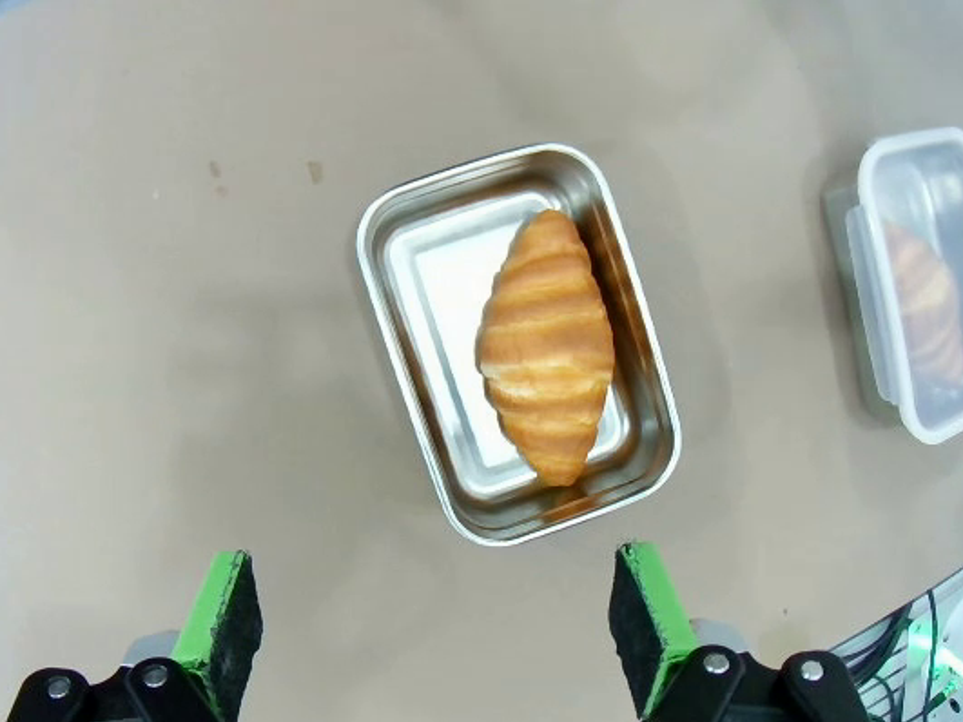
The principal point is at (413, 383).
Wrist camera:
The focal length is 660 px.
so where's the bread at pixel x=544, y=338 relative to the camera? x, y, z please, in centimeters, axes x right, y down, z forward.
(6.6, -2.2, 32.2)
